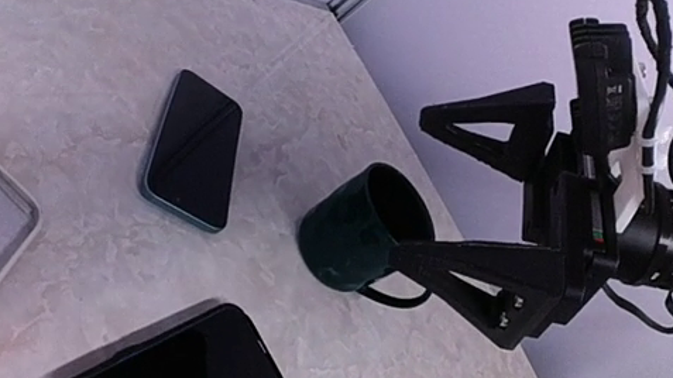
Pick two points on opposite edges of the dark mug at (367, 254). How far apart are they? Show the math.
Real span ≈ 11.0 cm
Edge pixels: (325, 284), (428, 212)
Apparent span = sqrt((428 - 325)^2 + (284 - 212)^2) = 126 px
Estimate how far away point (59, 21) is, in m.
0.318
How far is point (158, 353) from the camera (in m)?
0.259
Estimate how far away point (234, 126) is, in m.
0.420
